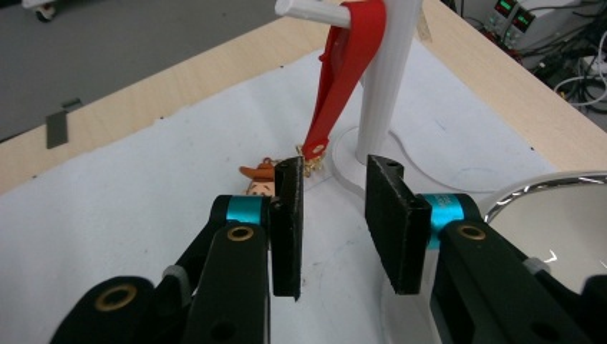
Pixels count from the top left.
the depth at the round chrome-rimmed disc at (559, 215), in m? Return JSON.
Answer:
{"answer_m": 0.15}
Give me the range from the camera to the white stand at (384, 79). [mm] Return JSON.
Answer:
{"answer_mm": 157}
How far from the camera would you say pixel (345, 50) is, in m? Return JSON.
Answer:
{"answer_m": 0.13}
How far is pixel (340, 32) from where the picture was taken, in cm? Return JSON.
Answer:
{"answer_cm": 13}
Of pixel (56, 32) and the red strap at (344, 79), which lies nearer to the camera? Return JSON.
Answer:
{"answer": "red strap at (344, 79)"}
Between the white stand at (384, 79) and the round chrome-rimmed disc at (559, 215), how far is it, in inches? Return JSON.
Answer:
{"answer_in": 4}
